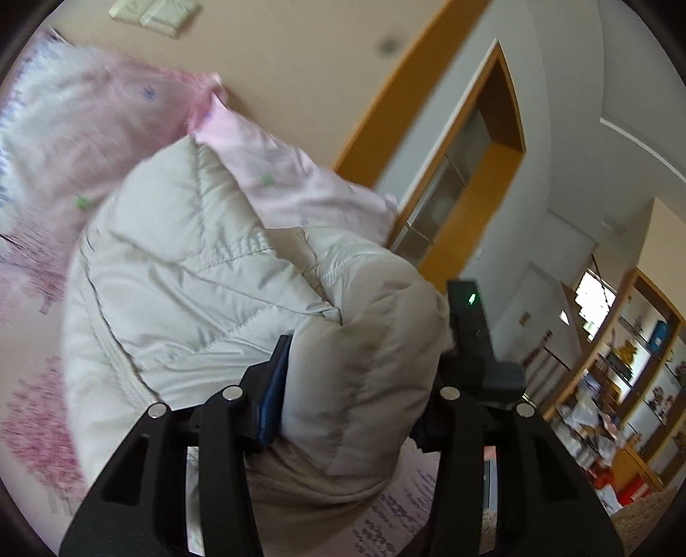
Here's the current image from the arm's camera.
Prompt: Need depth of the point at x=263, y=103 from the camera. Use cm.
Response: Around 44.3 cm

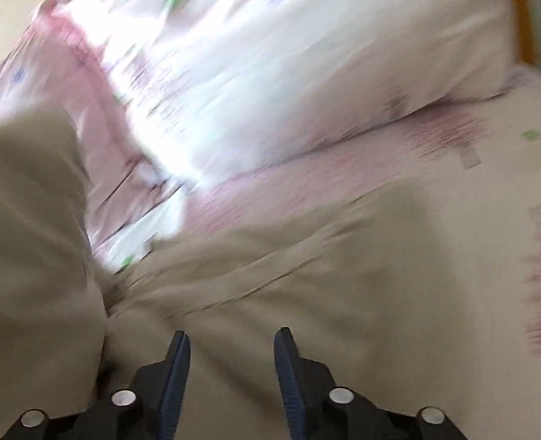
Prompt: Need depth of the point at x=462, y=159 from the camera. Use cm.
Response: Around 28.4 cm

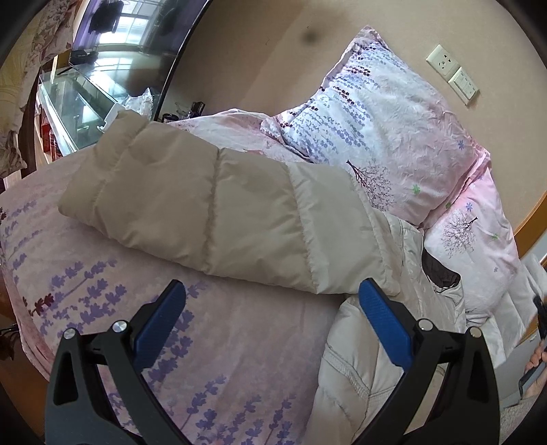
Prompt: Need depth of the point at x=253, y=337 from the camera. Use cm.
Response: Around 13.6 cm

